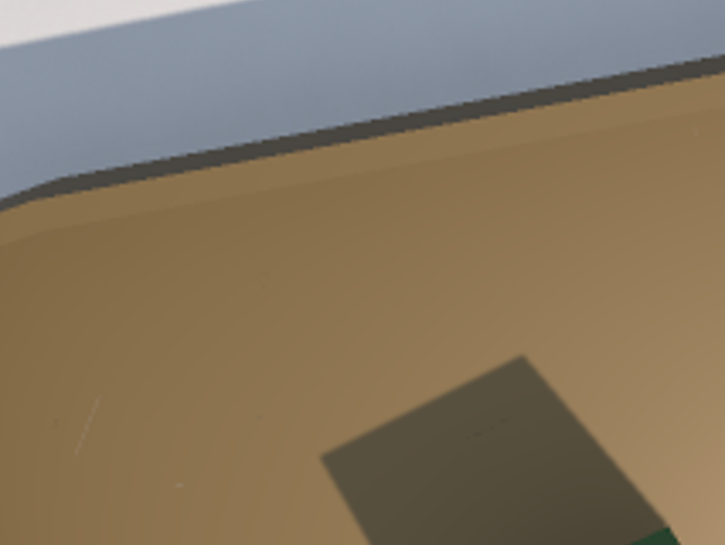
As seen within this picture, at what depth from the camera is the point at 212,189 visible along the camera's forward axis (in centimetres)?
20.8

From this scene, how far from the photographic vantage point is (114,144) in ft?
0.74

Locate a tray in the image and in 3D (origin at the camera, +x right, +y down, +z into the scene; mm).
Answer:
(464, 427), at (18, 28, 237)

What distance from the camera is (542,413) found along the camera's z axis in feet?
0.78

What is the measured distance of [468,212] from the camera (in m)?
0.23
